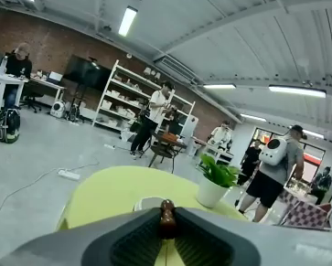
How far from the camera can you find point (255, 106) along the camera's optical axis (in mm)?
4408

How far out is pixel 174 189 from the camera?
1.708 ft

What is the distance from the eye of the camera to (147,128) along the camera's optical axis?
2688 mm

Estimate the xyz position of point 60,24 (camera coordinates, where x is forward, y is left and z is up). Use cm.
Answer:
(281.1, 309.2, 325.2)

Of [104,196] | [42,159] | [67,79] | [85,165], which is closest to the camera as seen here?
[104,196]

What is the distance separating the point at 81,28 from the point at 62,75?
151.2 centimetres

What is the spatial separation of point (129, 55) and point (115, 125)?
84.18 inches

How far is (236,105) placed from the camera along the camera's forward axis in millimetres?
4945

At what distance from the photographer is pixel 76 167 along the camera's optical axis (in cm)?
149.8

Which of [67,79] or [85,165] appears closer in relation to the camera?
[85,165]

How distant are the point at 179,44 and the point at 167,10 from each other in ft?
2.881

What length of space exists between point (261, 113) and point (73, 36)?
651.4cm

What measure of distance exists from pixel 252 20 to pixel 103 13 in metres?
3.230

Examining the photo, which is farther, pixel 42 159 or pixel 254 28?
pixel 254 28

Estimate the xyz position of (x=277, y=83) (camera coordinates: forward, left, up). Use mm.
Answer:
(2590, -2557, 1139)

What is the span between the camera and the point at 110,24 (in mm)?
2951

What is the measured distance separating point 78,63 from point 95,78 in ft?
2.197

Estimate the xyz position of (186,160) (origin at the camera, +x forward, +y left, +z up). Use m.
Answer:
(4.098, -0.612, -0.831)

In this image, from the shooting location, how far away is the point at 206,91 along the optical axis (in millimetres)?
4915

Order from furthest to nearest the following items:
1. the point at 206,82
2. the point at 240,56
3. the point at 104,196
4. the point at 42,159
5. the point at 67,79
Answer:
the point at 206,82
the point at 67,79
the point at 240,56
the point at 42,159
the point at 104,196

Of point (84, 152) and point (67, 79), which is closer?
point (84, 152)

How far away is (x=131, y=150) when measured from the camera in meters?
2.766

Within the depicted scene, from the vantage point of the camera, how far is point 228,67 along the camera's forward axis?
3206mm
